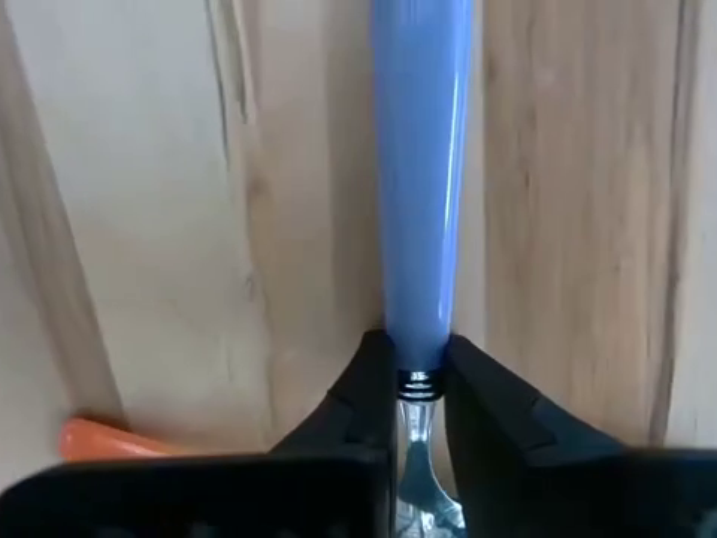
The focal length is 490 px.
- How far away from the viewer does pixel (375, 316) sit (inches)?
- 4.0 in
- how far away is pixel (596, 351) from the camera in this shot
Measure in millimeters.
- 102 mm
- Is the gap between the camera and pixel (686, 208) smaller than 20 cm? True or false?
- true
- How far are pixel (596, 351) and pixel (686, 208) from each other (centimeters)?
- 3.4 cm
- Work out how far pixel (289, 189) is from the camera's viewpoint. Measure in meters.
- 0.094 m
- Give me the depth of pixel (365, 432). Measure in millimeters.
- 61 mm
